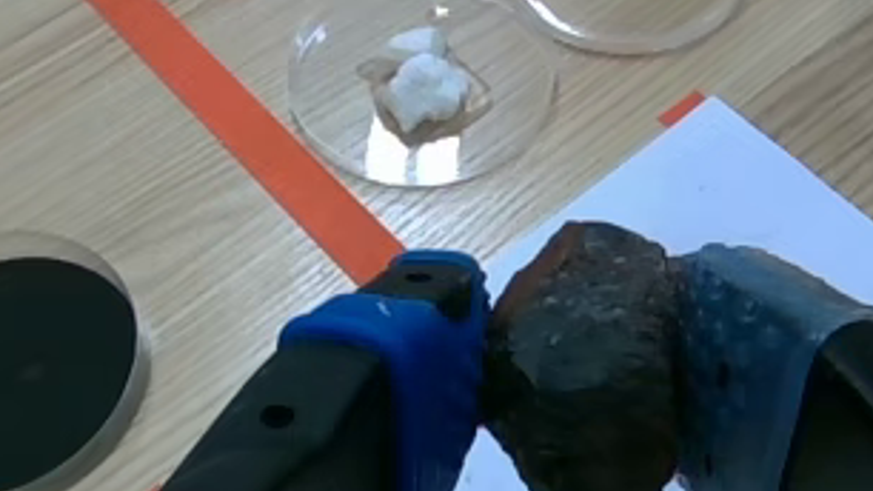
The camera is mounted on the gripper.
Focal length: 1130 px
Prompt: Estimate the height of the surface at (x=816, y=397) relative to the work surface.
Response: 20.5 centimetres

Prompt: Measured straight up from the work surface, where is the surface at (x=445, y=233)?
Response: 0.0 centimetres

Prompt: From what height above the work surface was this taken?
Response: 29.9 centimetres

